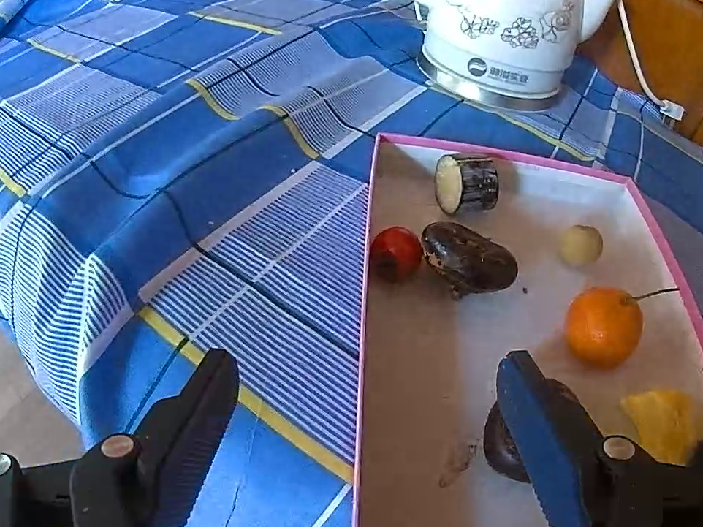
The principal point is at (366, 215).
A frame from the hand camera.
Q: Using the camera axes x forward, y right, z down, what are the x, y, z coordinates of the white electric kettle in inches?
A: (13.2, 4.8, -7.5)
